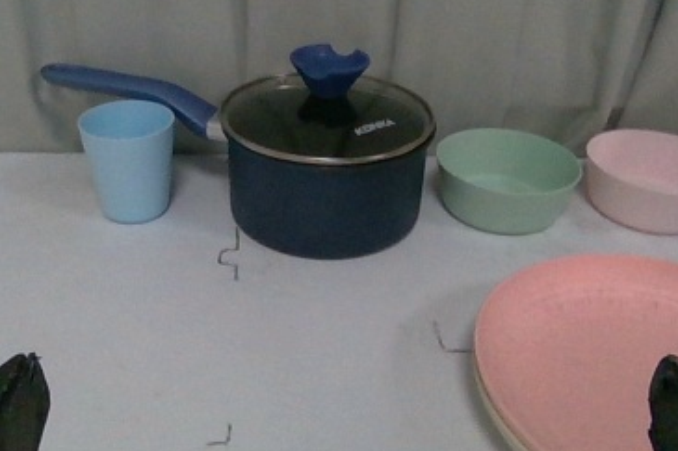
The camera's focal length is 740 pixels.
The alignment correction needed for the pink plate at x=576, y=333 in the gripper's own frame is 194 mm to the right and 242 mm down.
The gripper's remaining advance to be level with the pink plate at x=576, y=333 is 296 mm.
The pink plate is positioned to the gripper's right.
